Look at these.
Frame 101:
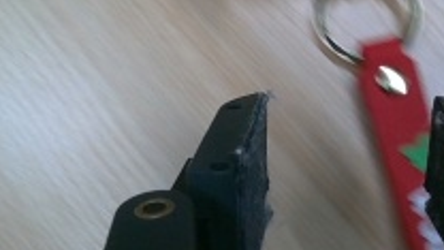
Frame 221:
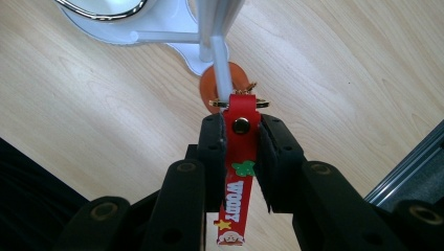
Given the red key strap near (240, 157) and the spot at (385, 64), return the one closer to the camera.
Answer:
the red key strap near (240, 157)
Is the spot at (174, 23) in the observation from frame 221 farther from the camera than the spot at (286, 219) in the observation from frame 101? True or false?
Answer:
true
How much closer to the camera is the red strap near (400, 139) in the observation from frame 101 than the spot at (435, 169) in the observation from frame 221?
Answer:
1.023 m
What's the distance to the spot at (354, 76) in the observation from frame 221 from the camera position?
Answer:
roughly 0.333 m
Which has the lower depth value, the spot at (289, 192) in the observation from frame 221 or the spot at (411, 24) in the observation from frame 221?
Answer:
the spot at (289, 192) in the observation from frame 221
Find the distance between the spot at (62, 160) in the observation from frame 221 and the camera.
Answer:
roughly 0.323 m
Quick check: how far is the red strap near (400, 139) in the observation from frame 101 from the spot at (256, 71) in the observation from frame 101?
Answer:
roughly 0.045 m
